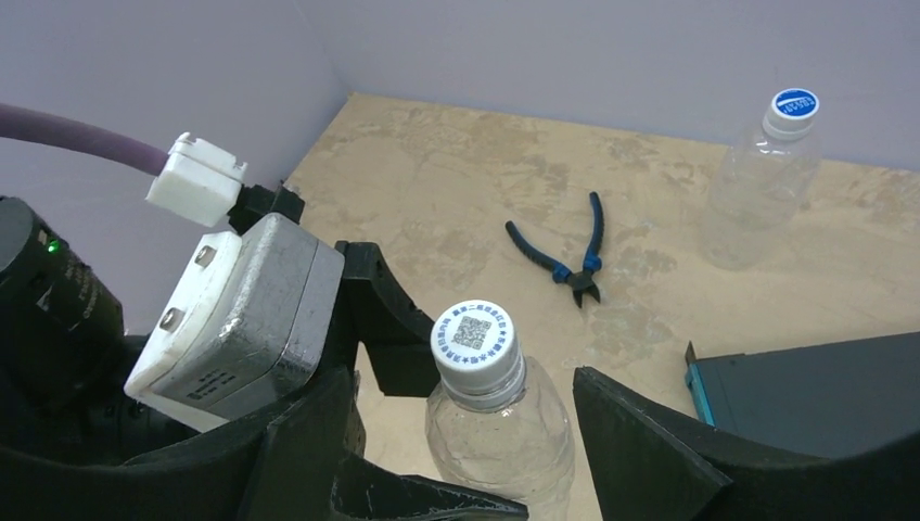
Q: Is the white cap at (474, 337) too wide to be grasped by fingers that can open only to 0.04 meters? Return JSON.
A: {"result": false}
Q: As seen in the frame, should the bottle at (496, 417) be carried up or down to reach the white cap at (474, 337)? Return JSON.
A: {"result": "up"}
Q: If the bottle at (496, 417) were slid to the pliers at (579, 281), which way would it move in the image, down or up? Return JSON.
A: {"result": "up"}
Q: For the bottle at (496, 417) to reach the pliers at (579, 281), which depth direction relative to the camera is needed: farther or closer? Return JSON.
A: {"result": "farther"}
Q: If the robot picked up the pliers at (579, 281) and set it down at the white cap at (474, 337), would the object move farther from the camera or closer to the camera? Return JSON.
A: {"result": "closer"}
